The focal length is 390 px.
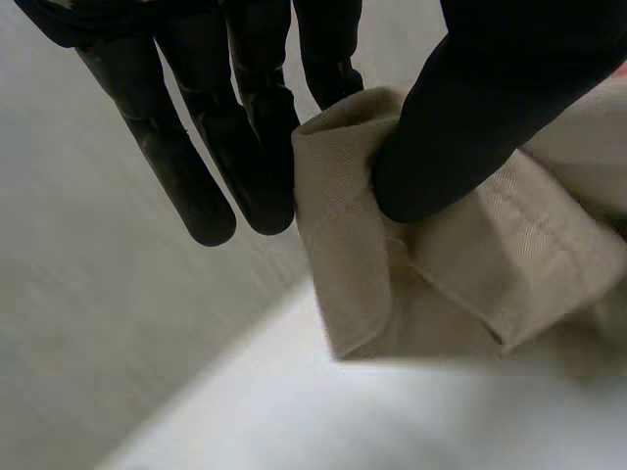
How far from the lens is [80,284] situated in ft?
1.585

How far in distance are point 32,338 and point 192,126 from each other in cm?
33.6

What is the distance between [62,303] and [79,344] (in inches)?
2.22

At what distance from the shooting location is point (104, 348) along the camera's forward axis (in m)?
0.493

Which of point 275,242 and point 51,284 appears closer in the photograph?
point 51,284

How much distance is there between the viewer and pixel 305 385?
384mm

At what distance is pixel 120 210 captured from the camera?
505 mm

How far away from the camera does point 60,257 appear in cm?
47.3

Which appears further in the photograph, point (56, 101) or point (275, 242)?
point (275, 242)

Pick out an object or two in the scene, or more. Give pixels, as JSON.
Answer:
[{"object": "cloth", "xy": [431, 265]}]

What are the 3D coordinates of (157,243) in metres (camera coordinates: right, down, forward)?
(-0.215, 0.007, 0.525)

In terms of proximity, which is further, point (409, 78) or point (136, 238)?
point (409, 78)

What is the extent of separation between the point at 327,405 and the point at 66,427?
14.12 inches

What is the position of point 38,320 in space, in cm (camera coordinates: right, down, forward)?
(-33.5, 10.0, 46.3)

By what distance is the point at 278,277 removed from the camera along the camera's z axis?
605 millimetres

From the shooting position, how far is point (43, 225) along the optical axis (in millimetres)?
466

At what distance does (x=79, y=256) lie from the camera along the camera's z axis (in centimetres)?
48.3

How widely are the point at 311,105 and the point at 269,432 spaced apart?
49.0cm
